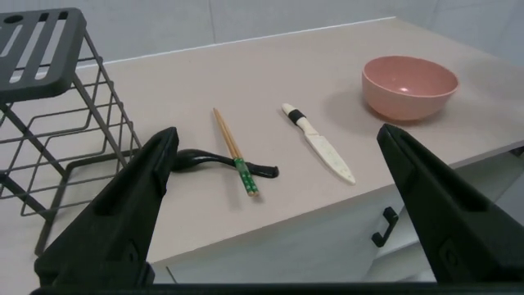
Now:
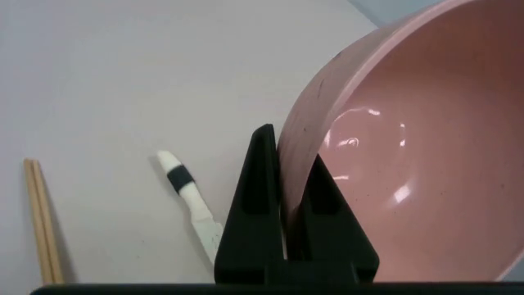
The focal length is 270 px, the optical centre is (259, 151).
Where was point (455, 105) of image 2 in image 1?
out of view
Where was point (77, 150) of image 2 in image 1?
[234, 105]
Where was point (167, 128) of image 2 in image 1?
[285, 96]
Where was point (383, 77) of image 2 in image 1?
out of view
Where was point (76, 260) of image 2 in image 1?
[237, 148]
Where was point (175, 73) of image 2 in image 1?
[288, 72]
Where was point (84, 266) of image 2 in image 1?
[242, 151]
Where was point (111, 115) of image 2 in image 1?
[251, 91]
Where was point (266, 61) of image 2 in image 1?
[353, 64]
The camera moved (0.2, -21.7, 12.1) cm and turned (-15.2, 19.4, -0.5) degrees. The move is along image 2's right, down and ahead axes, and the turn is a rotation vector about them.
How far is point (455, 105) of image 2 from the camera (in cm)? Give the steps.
Same point in image 1: out of view, so can't triangulate
Depth by eye ≈ 13.8 cm
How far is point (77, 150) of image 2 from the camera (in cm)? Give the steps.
Same point in image 1: (234, 105)
Lens distortion: small
Without the rotation = (234, 105) rotated by (15.2, -19.4, 0.5) degrees = (128, 15)
Shift in y = 15 - 150 = -135 px
Pixels from centre = 15 - 151 = -136 px
Depth = (focal length * move down - pixels from centre * move ahead) / shift = (270 * (-21.7) - (-136) * 12.1) / (-135) = (-5859 - (-1645.6)) / (-135) = -4213.4 / (-135) = 31.2 cm
